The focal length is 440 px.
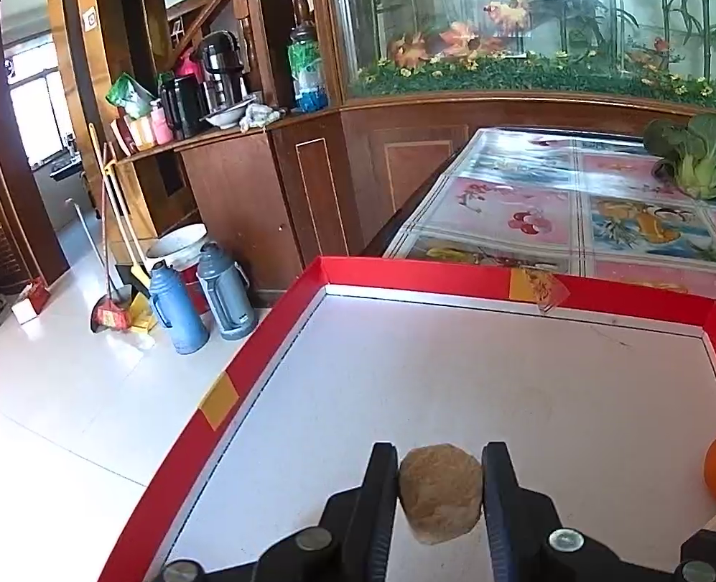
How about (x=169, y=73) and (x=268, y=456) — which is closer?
(x=268, y=456)

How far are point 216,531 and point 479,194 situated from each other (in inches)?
14.88

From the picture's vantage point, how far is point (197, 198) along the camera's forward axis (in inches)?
62.33

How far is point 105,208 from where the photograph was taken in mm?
1789

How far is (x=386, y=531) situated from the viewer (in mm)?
88

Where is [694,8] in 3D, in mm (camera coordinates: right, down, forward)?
(931, -915, 832)

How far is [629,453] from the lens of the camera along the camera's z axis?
0.514 ft

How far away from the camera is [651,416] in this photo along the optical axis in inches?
6.69

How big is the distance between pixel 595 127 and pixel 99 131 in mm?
1895

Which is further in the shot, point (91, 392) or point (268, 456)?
point (91, 392)

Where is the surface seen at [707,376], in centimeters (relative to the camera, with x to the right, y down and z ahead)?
(18.7, 4.1, 18.0)

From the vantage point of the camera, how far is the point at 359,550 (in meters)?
0.075

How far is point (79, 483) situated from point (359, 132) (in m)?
1.476

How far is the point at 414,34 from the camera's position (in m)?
1.218

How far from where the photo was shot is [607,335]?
0.223 metres

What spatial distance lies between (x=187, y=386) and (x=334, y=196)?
2.716 ft

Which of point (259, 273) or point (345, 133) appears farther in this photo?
point (259, 273)

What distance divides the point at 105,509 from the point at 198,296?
0.851 m

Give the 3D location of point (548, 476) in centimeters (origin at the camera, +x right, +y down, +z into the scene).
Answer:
(7.7, 7.5, 15.7)

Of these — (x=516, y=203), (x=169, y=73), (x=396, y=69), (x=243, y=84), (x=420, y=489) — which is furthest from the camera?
(x=169, y=73)

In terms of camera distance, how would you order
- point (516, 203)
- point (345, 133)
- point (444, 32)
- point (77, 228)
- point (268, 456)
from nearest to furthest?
point (268, 456)
point (516, 203)
point (444, 32)
point (345, 133)
point (77, 228)

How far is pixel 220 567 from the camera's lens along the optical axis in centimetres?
14.6

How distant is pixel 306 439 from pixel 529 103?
4.008 feet
